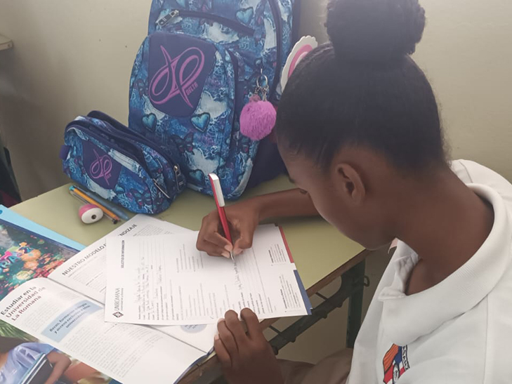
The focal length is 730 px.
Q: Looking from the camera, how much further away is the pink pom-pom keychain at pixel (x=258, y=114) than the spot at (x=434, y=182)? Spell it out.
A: thirty centimetres
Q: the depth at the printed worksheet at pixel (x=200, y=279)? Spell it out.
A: one hundred centimetres
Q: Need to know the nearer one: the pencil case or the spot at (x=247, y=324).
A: the spot at (x=247, y=324)
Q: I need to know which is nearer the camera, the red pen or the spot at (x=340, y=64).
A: the spot at (x=340, y=64)
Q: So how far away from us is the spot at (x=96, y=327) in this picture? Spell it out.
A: ninety-two centimetres
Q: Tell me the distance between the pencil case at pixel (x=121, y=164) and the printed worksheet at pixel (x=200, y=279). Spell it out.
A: twenty-five centimetres
